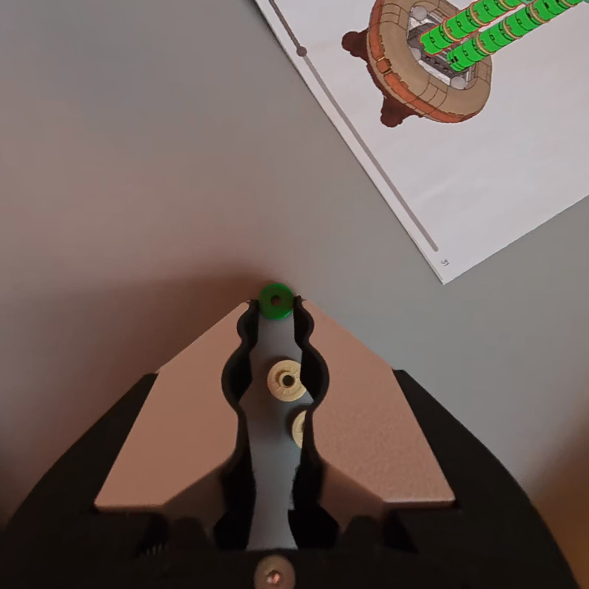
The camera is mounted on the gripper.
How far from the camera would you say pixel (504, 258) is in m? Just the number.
0.16
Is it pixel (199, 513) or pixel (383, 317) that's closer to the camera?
pixel (199, 513)
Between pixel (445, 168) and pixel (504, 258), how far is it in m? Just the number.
0.05
